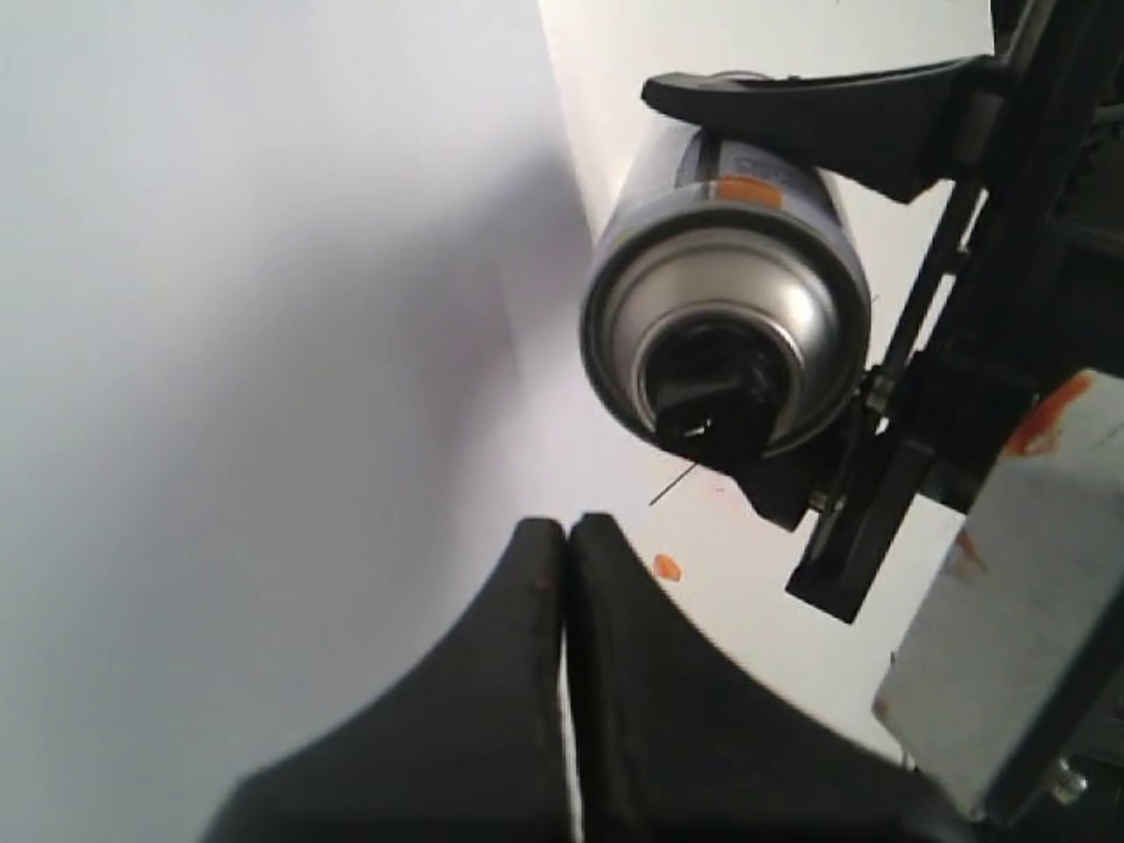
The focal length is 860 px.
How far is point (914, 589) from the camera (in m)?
0.53
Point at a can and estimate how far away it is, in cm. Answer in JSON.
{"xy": [724, 236], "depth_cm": 15.9}
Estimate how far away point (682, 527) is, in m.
0.34
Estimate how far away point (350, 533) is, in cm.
23.0
